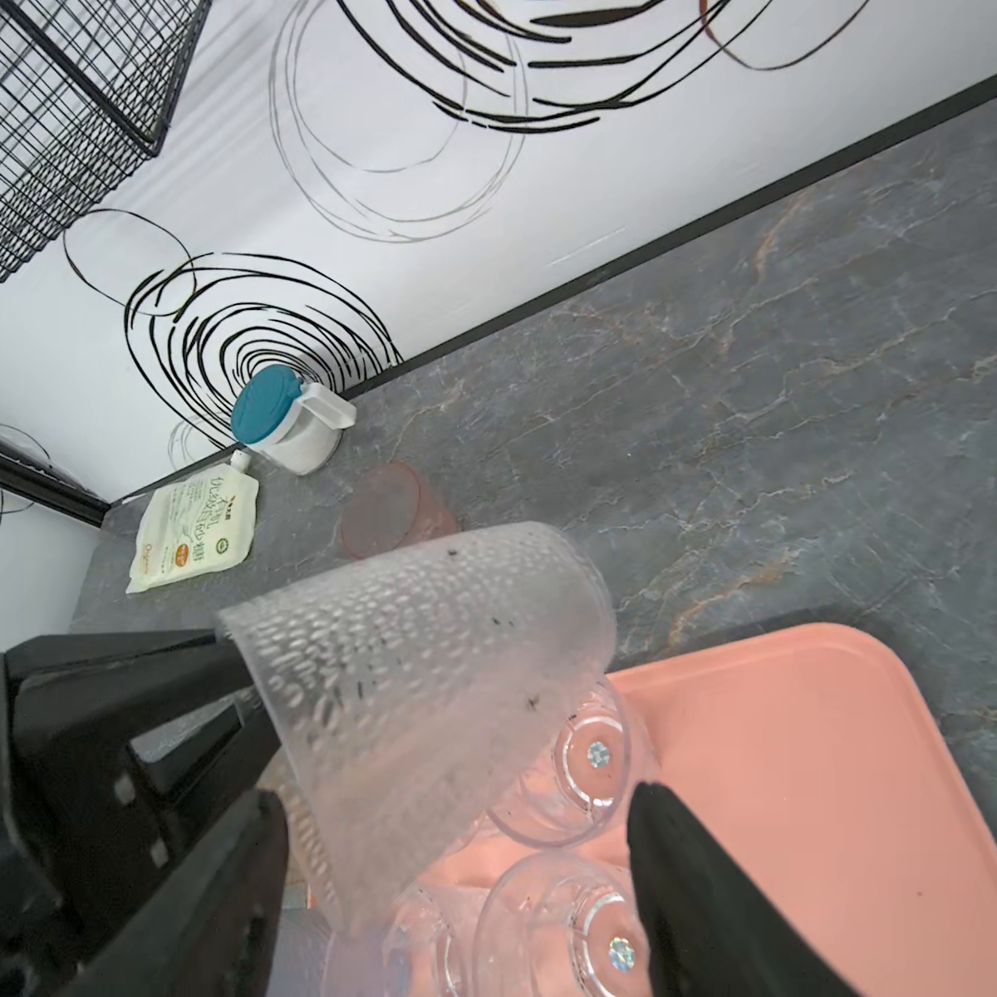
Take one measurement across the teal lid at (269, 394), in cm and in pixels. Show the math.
Actual size ≈ 8.5 cm
Edges: (237, 439), (290, 368)
Size in pixels = √((290 - 237)² + (439 - 368)²) = 89 px
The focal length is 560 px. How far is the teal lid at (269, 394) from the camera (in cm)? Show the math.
Depth = focal length · actual size / size in pixels = 560 · 8.5 / 89 = 53.5 cm
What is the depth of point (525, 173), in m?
0.463
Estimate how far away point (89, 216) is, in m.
0.508
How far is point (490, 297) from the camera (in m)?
0.563
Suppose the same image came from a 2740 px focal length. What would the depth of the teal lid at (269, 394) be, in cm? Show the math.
Depth = focal length · actual size / size in pixels = 2740 · 8.5 / 89 = 261.7 cm
